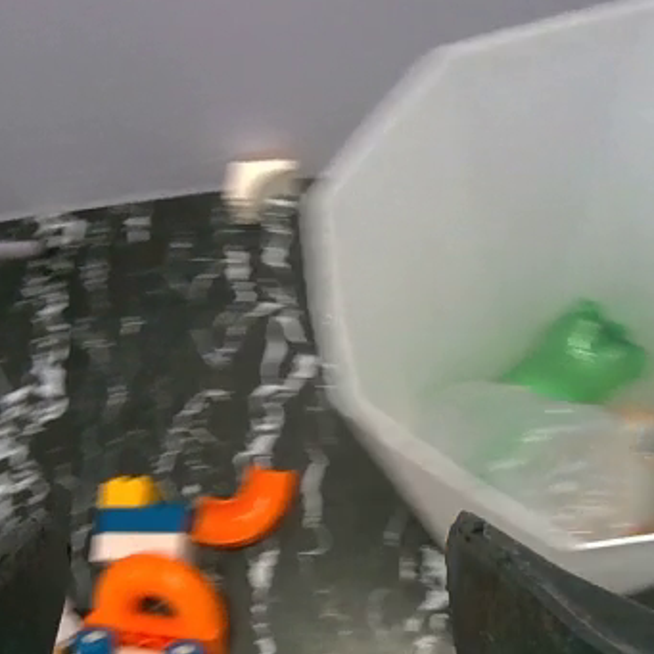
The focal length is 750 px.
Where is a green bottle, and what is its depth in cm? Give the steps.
Position in the image: (578, 353)
Opposite edges: (550, 396), (621, 326)
Span in the image = sqrt((621 - 550)^2 + (396 - 326)^2) = 100 px
True span ≈ 5.6 cm
Depth = focal length * true span / span in the image = 750 * 5.6 / 100 = 42.0 cm
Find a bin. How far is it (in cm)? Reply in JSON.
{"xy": [491, 194], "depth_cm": 36.4}
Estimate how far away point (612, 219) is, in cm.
38.2
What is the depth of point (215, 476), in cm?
57.4
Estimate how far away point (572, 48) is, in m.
0.31
